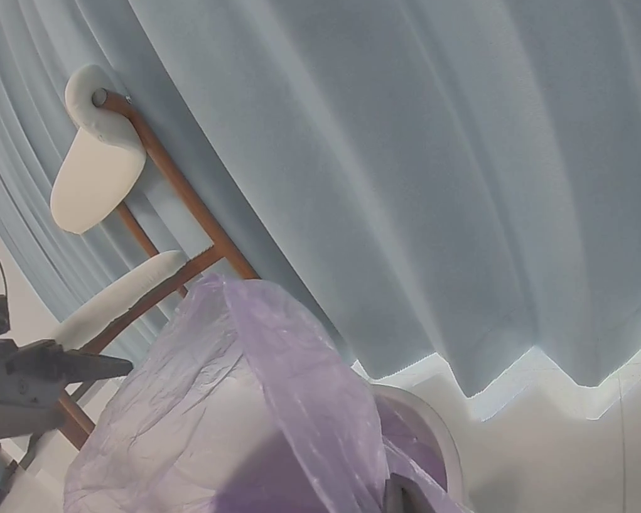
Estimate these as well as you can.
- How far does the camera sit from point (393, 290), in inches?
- 21.2in.
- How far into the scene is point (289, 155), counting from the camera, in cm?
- About 47.8cm.
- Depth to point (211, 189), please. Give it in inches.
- Looks like 23.2in.
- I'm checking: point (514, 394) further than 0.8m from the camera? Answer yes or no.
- no
